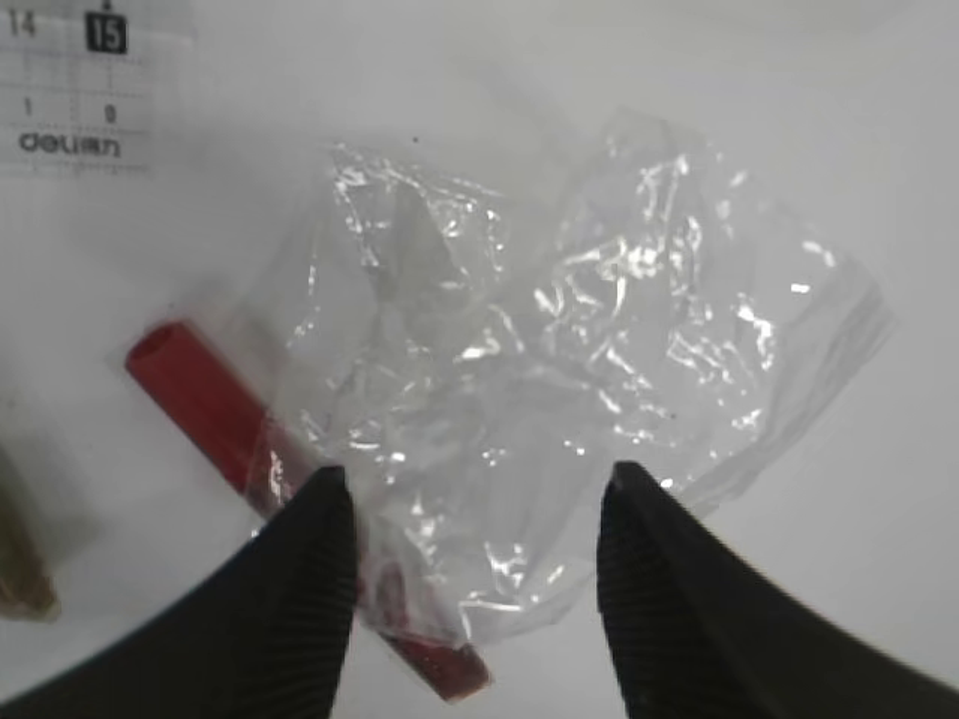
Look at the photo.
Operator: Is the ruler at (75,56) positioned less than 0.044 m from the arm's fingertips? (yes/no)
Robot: no
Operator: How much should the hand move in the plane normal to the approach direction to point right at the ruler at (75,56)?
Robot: left by 0.053 m; up by 0.066 m
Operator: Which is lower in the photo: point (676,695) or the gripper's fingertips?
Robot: point (676,695)
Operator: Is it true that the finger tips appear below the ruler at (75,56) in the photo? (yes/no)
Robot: yes
